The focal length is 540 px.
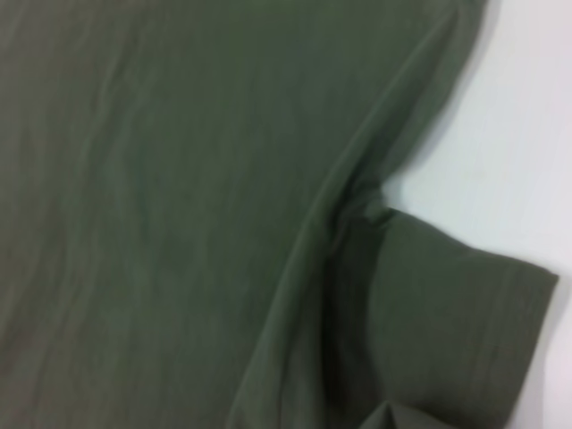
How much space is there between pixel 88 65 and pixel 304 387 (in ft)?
0.97

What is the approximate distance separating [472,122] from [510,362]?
0.369 ft

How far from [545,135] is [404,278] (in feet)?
0.29

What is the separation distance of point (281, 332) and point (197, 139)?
0.14m

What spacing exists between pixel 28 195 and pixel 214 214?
6.02 inches

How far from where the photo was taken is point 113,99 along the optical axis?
1.230 ft

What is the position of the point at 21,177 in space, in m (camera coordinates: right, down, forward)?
(-0.188, -0.027, 0.380)

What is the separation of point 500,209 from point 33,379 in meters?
0.26

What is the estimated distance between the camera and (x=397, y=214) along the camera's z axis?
0.26 meters

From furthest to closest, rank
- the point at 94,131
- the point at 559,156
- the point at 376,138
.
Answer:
the point at 94,131 > the point at 376,138 > the point at 559,156

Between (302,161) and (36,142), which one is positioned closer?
(302,161)

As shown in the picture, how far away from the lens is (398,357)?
22.7 cm

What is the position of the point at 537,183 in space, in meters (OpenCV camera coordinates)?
(0.106, -0.014, 0.235)

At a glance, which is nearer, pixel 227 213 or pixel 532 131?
pixel 532 131

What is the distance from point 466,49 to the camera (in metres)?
0.28

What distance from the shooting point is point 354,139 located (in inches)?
10.98

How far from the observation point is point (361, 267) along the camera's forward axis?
25.0cm

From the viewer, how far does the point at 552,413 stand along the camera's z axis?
0.20m

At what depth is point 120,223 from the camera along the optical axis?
0.33 m

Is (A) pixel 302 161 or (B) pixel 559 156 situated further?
(A) pixel 302 161

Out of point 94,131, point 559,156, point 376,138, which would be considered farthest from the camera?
point 94,131

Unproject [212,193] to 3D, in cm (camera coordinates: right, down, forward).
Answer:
(-4.5, -1.3, 30.6)

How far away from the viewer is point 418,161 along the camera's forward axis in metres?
0.26
